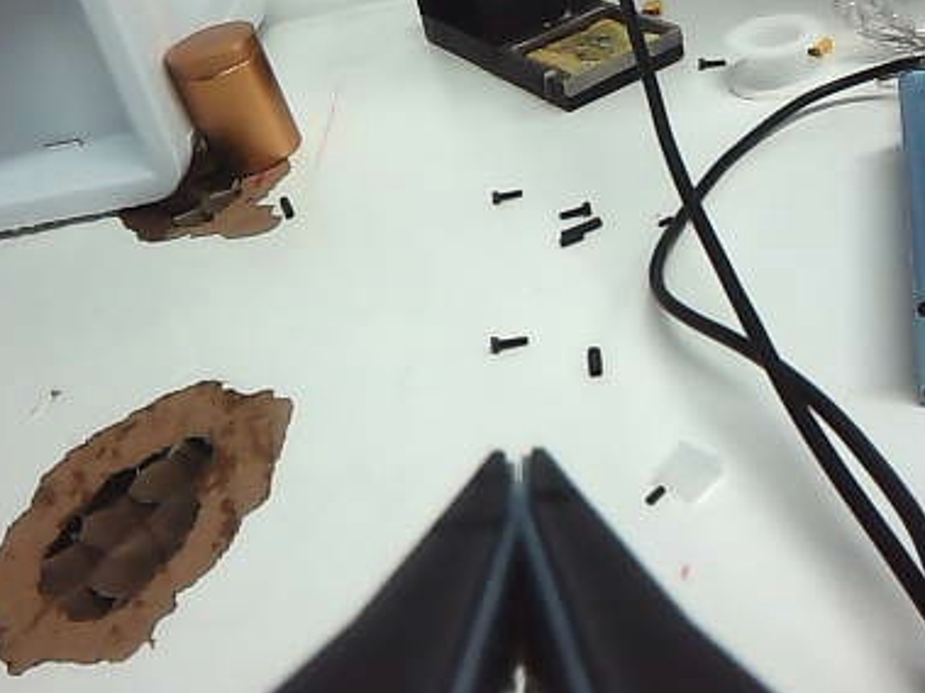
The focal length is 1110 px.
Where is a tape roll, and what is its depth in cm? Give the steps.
Position in the image: (767, 45)
Endpoints: (734, 60), (813, 46)
Span in the image = sqrt((813 - 734)^2 + (60 - 46)^2) = 80 px
Actual span ≈ 3.6 cm
Depth = focal length * actual span / span in the image = 1110 * 3.6 / 80 = 50.0 cm
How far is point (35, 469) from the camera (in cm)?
38.9
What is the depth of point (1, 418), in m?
0.421
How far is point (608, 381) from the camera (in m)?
0.361
